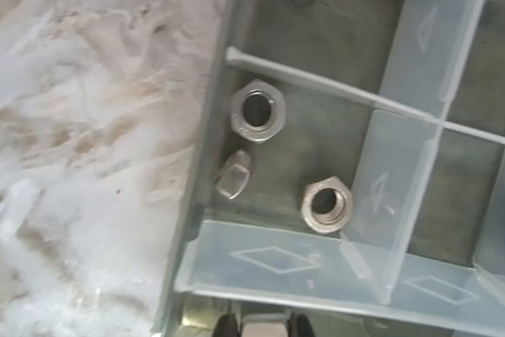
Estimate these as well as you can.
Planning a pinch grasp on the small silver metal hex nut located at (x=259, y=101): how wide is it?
2.6 cm
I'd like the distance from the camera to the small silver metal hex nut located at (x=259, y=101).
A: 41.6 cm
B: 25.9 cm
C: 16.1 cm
C
